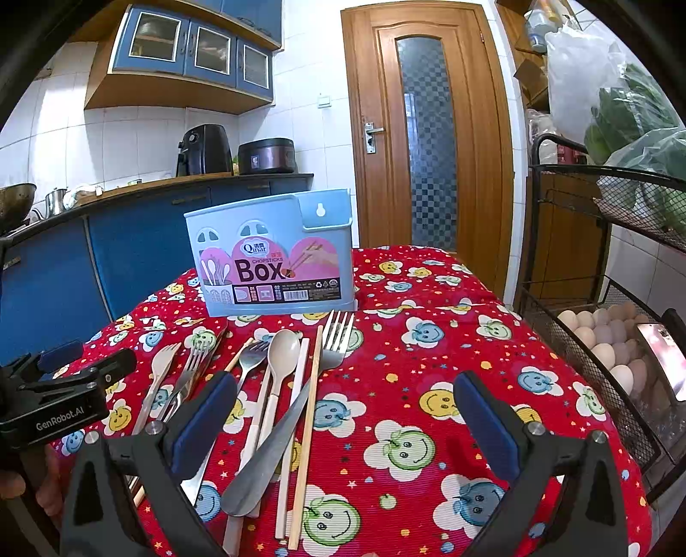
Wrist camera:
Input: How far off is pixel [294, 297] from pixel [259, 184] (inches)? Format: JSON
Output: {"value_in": 37.5}
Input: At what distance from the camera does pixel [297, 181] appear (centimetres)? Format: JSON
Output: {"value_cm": 133.0}
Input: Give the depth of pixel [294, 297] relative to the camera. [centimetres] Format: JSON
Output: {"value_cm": 27.9}
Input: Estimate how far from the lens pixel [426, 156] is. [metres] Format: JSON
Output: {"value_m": 1.183}
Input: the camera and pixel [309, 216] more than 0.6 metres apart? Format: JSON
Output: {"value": false}
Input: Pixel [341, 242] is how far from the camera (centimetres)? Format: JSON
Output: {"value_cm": 25.8}
